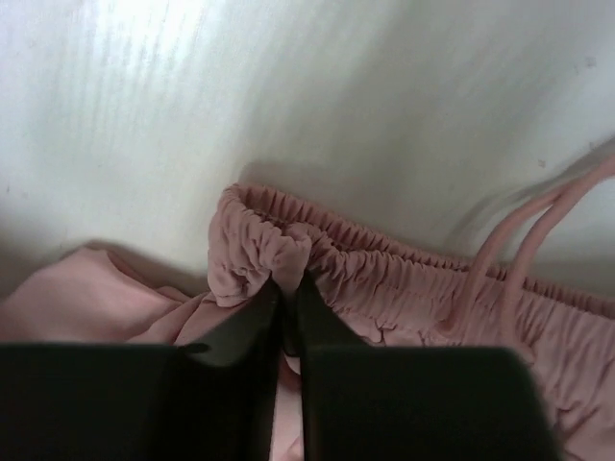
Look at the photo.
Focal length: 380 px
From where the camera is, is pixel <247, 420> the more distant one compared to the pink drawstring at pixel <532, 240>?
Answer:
no
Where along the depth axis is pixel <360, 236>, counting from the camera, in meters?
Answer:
0.140 meters
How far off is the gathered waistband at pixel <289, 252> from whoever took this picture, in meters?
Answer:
0.122 meters
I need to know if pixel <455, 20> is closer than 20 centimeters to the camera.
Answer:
yes
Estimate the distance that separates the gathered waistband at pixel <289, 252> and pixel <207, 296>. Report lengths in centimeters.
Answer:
5.0 centimeters
